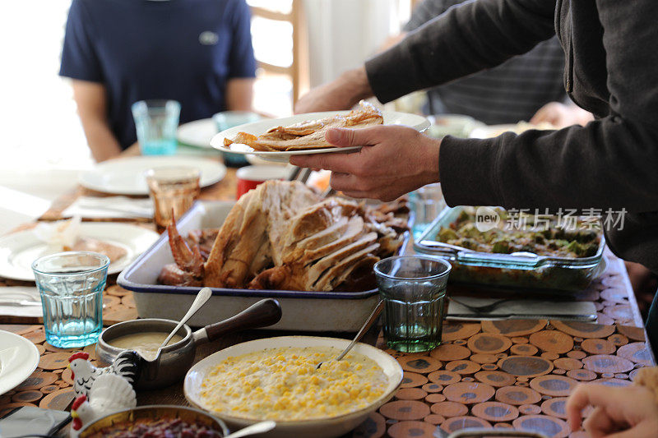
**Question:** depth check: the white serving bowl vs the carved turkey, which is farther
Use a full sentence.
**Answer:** Of the white serving bowl and the carved turkey, the one sitting further away is the carved turkey.

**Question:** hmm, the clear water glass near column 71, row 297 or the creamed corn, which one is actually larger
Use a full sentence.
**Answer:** Going by longest dimension, the larger of the clear water glass near column 71, row 297 and the creamed corn is the creamed corn.

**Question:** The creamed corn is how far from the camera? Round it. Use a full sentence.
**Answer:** From the lens, the creamed corn is about 1.1 m away.

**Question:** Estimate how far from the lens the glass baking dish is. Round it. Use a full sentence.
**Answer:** The camera sees the glass baking dish at a depth of 1.4 m.

